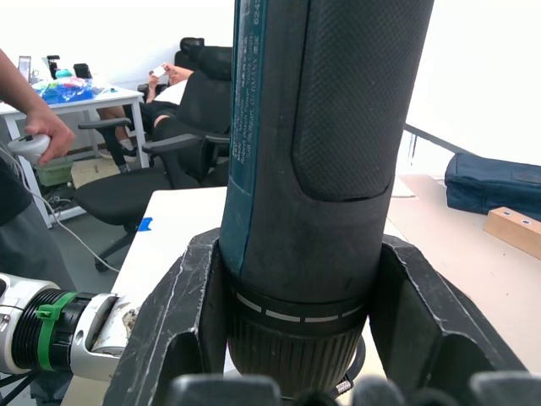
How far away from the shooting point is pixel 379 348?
3.07 inches

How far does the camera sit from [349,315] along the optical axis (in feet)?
0.245

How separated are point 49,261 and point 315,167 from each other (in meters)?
0.802

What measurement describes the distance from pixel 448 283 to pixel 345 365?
0.037m

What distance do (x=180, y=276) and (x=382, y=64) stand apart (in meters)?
0.055

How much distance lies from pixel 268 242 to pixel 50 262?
79.2 centimetres

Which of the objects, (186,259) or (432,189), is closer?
(186,259)

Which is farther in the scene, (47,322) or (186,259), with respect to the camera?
(47,322)

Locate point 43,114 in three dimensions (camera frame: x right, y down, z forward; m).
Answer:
(-0.425, -0.161, 0.611)

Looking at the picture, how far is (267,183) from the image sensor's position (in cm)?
6.3

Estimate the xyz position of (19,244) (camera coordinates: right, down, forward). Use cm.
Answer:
(-48.2, 8.3, 62.5)

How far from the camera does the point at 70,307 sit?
0.768 feet

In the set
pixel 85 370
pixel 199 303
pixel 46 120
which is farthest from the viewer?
pixel 46 120

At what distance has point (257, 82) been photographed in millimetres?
60

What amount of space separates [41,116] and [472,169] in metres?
0.785

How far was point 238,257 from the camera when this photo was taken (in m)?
0.072

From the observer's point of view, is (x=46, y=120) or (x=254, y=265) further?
(x=46, y=120)

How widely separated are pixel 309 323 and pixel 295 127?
0.042 m

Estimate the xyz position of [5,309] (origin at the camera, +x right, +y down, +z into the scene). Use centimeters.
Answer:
(-18.3, 7.5, 22.6)

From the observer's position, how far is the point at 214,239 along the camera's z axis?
82mm

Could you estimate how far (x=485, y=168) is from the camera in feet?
1.873

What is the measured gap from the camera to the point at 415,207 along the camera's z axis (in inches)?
22.06

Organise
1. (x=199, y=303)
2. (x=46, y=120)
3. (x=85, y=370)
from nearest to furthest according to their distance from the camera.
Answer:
(x=199, y=303) < (x=85, y=370) < (x=46, y=120)
